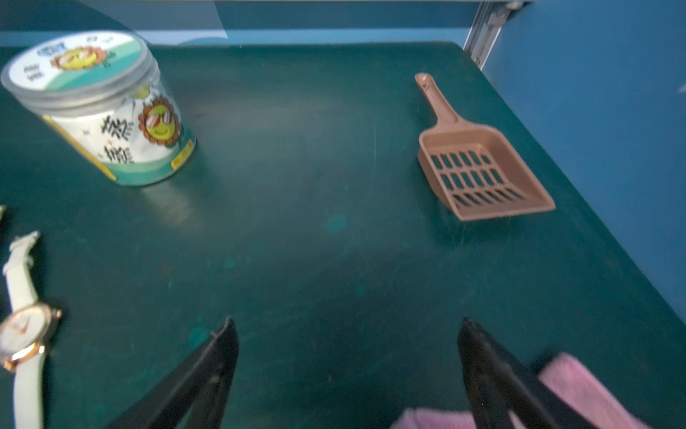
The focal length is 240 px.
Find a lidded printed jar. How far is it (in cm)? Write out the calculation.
Position in the image: (100, 107)
Endpoints: (70, 144), (149, 50)
Size in pixels = sqrt((149 - 70)^2 + (144 - 50)^2) = 123 px
Physical size ≈ 9.0 cm
Distance = focal length * physical size / size in pixels = 240 * 9.0 / 123 = 17.6 cm
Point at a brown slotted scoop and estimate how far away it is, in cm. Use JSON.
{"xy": [479, 174], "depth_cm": 23.5}
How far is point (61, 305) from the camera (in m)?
0.164
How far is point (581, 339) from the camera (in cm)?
17.0
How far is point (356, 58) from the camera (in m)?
0.382
